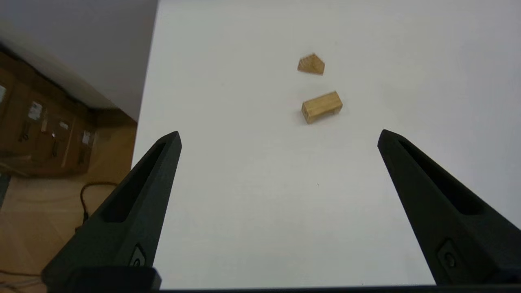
[request] Hey, how wide's the triangular block seen at (311, 65)?
[reply] 4.8 cm
[request] depth of the triangular block seen at (311, 65)
[reply] 47.3 cm
[request] How far are the arched block seen at (321, 107) and the triangular block seen at (311, 65) from each other?
[reply] 9.5 cm
